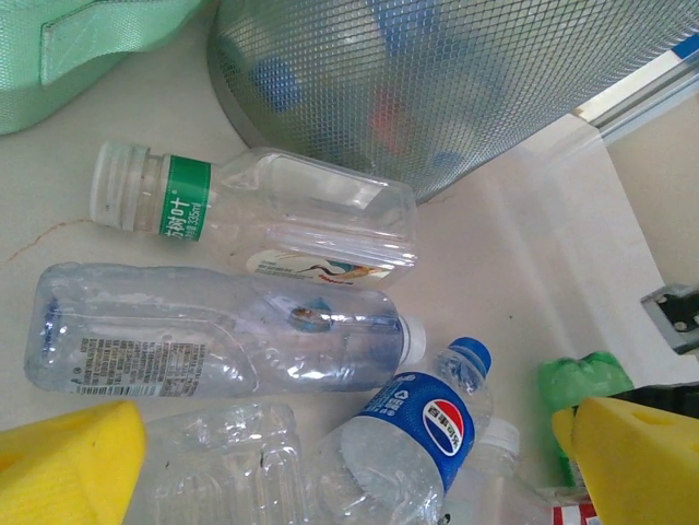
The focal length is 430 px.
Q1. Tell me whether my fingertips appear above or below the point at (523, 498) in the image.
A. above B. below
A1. A

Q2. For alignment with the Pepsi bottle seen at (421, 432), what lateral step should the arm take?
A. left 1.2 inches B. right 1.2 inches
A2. B

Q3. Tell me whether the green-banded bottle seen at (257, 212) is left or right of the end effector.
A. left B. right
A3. A

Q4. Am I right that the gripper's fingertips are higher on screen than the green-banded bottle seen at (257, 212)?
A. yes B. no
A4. B

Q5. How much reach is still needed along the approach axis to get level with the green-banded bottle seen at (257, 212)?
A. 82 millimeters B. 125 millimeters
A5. B

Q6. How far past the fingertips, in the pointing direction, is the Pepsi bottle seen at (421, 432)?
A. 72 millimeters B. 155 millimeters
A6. A

